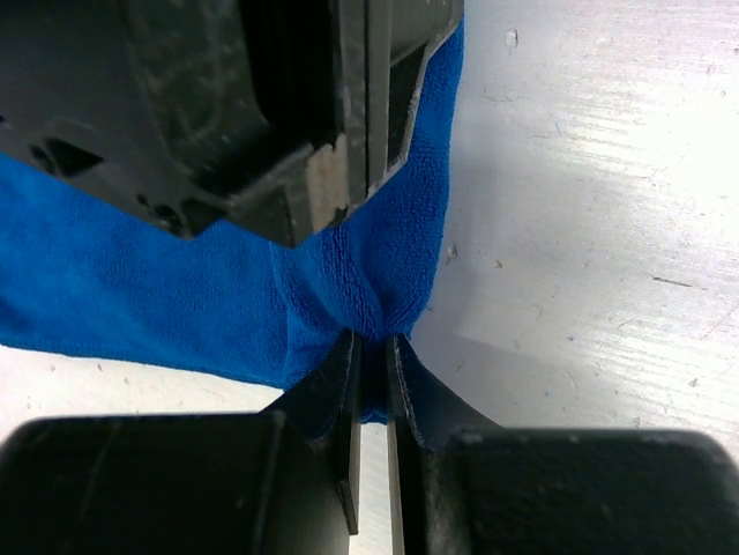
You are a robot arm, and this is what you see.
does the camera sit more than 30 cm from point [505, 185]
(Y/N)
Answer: N
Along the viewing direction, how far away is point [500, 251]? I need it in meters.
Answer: 0.143
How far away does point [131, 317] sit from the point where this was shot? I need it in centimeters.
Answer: 19.7
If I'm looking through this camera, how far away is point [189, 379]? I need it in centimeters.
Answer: 20.1
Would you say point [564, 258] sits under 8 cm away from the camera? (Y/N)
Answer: N
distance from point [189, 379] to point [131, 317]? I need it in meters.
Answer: 0.037
